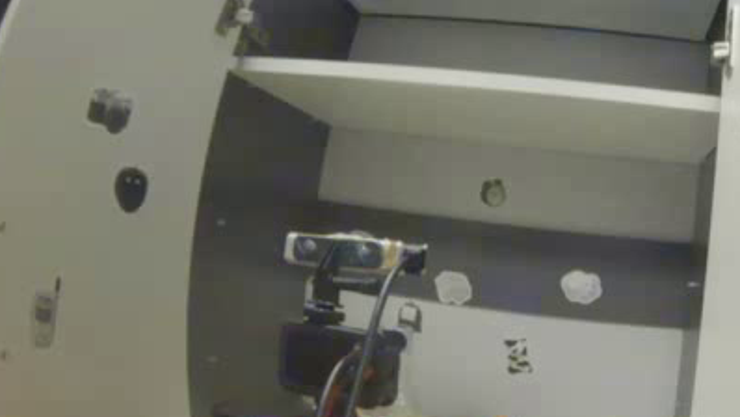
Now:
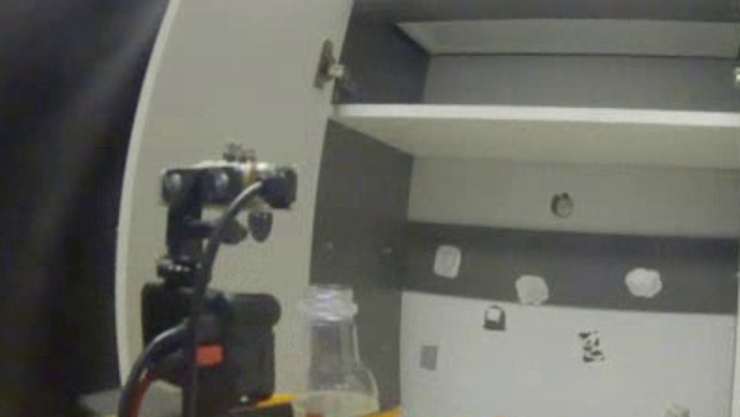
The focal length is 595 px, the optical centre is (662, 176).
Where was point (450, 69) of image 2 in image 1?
[379, 32]
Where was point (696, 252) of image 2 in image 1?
[641, 256]
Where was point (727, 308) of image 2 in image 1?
[679, 319]
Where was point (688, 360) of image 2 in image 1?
[627, 376]
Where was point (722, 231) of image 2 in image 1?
[674, 234]
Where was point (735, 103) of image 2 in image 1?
[711, 84]
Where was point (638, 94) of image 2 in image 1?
[590, 72]
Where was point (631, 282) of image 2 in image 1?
[567, 285]
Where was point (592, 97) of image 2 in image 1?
[537, 73]
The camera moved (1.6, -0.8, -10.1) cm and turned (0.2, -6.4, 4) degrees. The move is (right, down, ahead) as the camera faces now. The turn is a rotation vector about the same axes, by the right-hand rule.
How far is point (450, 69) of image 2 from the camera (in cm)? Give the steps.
Match in image 1: (379, 32)
Lens distortion: too large to triangulate
Depth by eye ≈ 85.2 cm
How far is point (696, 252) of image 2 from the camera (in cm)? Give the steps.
Match in image 1: (641, 256)
Lens distortion: too large to triangulate
Depth by eye ≈ 82.3 cm
